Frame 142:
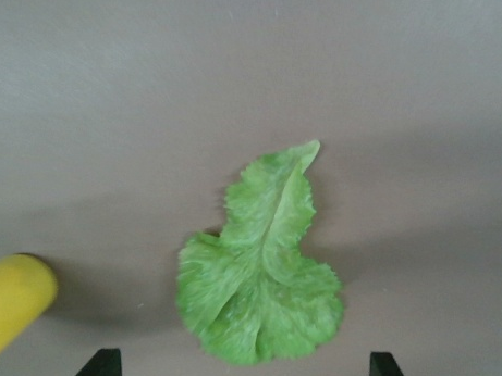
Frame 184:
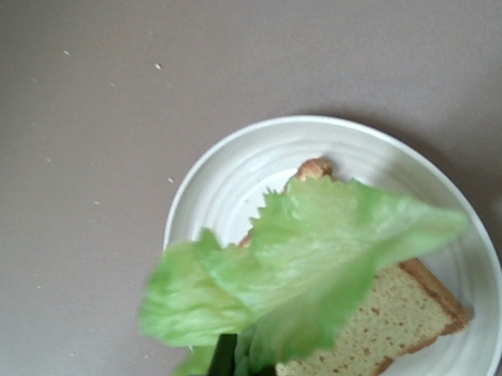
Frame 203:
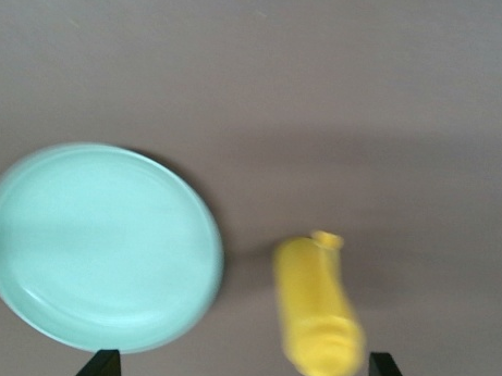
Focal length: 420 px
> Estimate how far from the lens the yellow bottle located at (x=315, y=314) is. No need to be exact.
Depth: 11 inches.
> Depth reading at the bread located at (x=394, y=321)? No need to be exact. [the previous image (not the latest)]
8 inches from the camera.
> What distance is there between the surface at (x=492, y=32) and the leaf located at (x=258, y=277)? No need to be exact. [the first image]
It's about 9 inches.
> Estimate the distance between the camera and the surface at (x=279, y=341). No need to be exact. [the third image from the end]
It's about 12 inches away.
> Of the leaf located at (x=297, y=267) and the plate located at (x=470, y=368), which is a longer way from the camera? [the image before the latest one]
Probably the plate.
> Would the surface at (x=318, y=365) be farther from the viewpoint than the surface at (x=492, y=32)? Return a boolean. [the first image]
True
